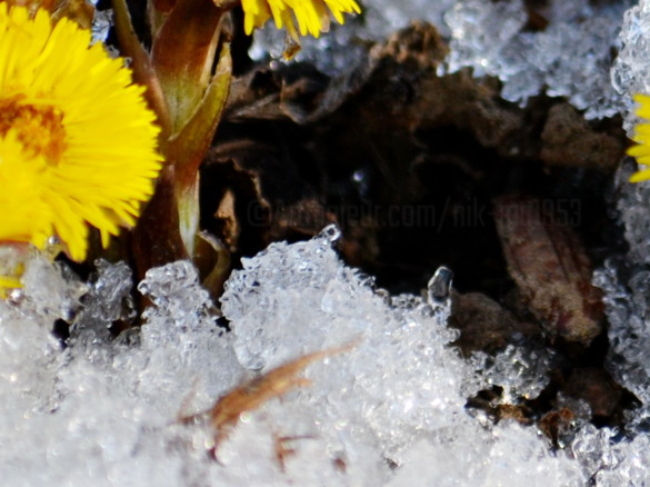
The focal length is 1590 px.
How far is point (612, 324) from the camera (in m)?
0.143
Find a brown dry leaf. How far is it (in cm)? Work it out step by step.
Pixel: (549, 267)
Edges: (516, 196), (588, 343)
Apparent size = sqrt((588 - 516)^2 + (343 - 196)^2) = 164 px
Actual size ≈ 1.5 cm
Distance = focal length * actual size / apparent size = 1590 * 1.5 / 164 = 14.5 cm
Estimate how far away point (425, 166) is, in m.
0.157
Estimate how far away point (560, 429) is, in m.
0.137
